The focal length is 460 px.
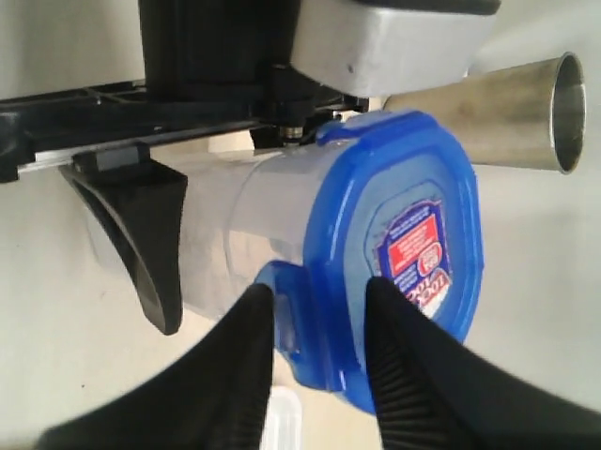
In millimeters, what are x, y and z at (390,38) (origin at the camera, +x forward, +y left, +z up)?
(96, -19, 35)

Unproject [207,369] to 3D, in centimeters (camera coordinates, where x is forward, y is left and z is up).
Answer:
(7.4, 1.5, -2.6)

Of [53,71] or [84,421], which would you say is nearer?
[84,421]

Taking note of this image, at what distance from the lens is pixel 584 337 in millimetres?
435

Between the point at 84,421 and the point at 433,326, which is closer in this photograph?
the point at 84,421

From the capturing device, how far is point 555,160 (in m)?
0.34

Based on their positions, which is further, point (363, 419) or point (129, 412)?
point (363, 419)

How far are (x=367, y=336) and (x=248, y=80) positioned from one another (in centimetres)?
7.9

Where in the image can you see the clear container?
[254,225]

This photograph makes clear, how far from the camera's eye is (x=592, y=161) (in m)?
0.44

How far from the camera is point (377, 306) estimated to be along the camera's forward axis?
100 mm

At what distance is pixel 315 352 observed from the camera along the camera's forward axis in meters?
0.12

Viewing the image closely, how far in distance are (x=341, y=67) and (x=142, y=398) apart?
0.244 ft

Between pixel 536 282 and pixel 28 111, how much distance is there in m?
0.48

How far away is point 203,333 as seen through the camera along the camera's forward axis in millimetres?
281

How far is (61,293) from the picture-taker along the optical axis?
22.1 cm

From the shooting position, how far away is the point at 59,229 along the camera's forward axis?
0.22 metres

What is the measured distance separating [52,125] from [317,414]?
318 mm
